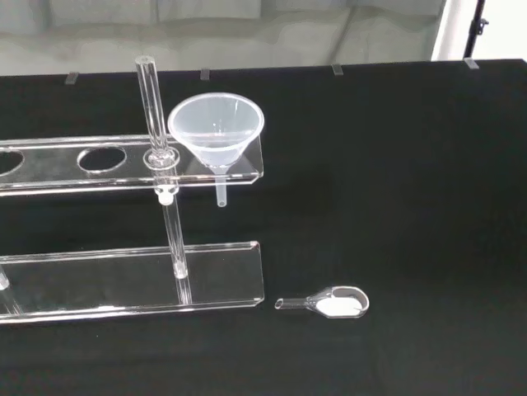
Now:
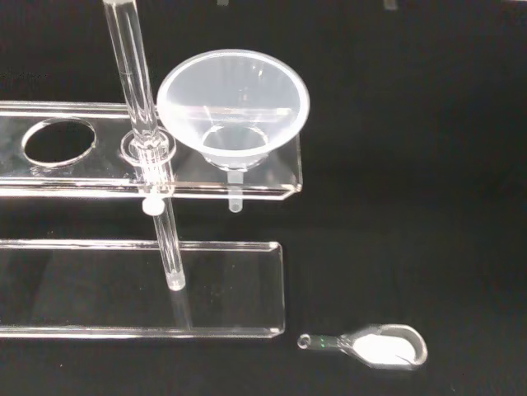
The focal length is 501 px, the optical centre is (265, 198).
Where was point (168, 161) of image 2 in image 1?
[174, 166]
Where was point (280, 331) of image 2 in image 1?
[261, 299]
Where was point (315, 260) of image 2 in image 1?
[285, 252]
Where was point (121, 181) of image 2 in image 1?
[143, 178]
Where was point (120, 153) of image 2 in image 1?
[142, 162]
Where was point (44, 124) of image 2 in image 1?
[92, 149]
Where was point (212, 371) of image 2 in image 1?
[211, 330]
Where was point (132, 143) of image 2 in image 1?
[151, 156]
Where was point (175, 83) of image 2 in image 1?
[179, 114]
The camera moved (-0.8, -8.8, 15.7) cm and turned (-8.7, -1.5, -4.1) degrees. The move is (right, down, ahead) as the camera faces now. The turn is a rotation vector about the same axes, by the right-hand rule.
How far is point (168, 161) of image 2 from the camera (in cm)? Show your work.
In image 1: (174, 166)
Lens distortion: small
Without the rotation = (174, 166) rotated by (8.7, 1.5, 4.1) degrees = (191, 82)
Shift in y = 82 − 161 = -79 px
Pixels from centre = 82 − 198 = -116 px
Depth = (focal length × move down − pixels from centre × move ahead) / shift = (501 × (-8.8) − (-116) × 15.7) / (-79) = (-4408.8 − (-1821.2)) / (-79) = -2587.6 / (-79) = 32.8 cm
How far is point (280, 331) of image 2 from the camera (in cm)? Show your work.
In image 1: (261, 299)
Lens distortion: small
Without the rotation = (261, 299) rotated by (8.7, 1.5, 4.1) degrees = (270, 222)
Shift in y = 222 − 331 = -109 px
Pixels from centre = 222 − 198 = 24 px
Depth = (focal length × move down − pixels from centre × move ahead) / shift = (501 × (-8.8) − 24 × 15.7) / (-109) = (-4408.8 − 376.8) / (-109) = -4785.6 / (-109) = 43.9 cm
